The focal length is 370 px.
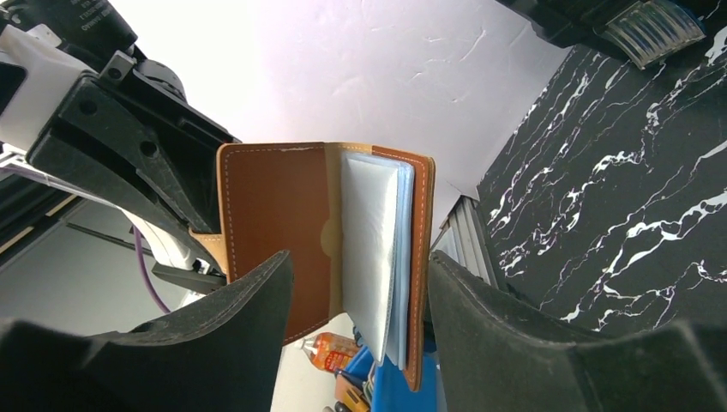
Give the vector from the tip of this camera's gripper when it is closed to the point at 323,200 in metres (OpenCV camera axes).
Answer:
(-0.018, -0.024, 0.030)

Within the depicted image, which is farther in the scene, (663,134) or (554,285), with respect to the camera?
(554,285)

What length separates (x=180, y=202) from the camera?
195 mm

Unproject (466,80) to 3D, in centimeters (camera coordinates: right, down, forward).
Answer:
(17.8, -22.5, 64.4)

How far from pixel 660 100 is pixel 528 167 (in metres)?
0.21

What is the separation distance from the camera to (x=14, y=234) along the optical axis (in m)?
2.68

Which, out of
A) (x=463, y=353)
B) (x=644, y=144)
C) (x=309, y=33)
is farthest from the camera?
(x=309, y=33)

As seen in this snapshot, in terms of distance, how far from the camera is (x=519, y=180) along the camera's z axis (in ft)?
1.97

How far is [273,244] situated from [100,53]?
7.33 inches

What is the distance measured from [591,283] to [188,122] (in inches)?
16.06

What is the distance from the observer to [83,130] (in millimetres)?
186

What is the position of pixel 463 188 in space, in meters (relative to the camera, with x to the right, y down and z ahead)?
(0.205, -0.044, 0.769)

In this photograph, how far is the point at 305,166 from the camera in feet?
0.56

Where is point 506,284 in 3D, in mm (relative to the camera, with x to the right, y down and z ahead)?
(206, 108, 536)

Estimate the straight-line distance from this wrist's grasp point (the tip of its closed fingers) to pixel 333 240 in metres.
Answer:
0.04

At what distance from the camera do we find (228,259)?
162 mm

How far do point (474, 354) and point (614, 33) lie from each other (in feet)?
1.51

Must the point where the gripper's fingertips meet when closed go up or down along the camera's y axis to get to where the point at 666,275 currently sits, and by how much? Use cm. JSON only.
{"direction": "down", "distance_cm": 3.8}

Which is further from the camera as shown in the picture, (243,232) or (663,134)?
(663,134)

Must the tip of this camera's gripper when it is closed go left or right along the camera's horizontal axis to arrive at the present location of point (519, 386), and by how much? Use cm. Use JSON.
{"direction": "right", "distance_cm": 2.8}

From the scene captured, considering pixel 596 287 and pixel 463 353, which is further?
pixel 596 287

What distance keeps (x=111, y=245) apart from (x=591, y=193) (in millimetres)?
3183

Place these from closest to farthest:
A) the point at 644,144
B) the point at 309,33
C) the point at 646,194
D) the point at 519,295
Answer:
1. the point at 646,194
2. the point at 644,144
3. the point at 519,295
4. the point at 309,33

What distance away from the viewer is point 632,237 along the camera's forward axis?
36.5 cm

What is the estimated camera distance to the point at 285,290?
129 millimetres

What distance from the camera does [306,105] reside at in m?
0.69

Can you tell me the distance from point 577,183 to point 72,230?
11.092ft
